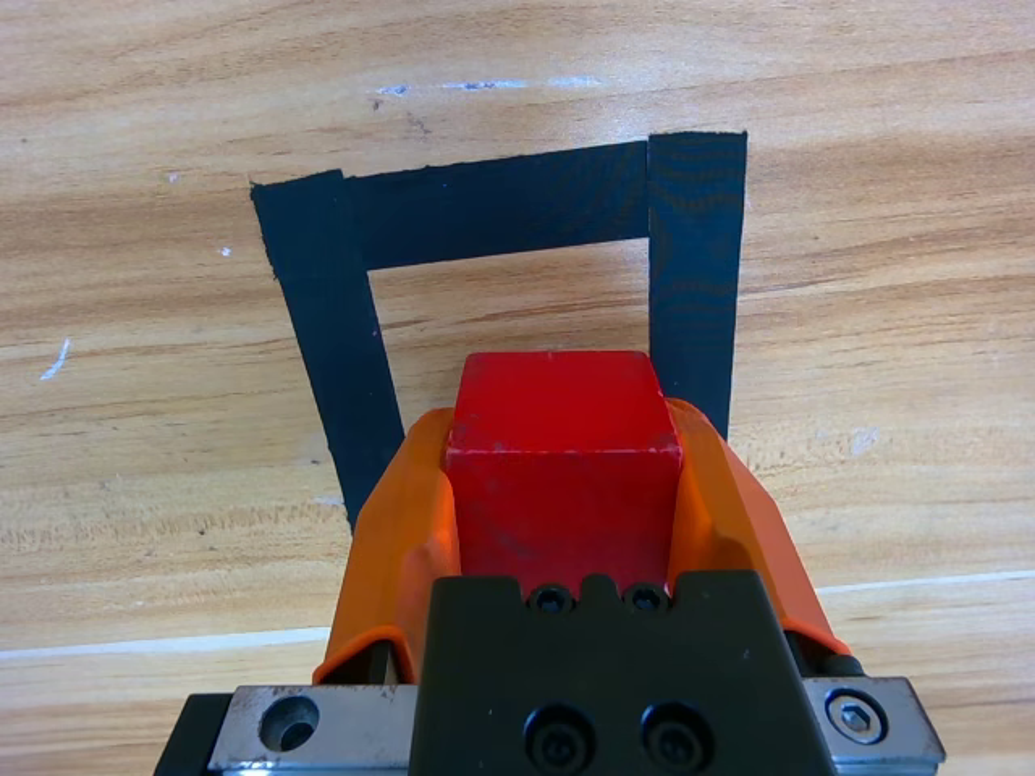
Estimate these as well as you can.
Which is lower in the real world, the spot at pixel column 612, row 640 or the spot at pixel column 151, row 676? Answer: spot at pixel column 151, row 676
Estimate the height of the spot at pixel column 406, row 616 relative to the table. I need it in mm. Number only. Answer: 74
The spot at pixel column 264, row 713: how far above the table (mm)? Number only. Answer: 89
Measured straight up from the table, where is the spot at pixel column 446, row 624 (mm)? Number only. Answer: 85
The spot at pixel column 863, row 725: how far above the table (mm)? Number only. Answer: 92
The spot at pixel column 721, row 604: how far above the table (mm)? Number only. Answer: 83
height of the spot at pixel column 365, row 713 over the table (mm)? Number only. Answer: 90
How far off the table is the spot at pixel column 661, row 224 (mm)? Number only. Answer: 0
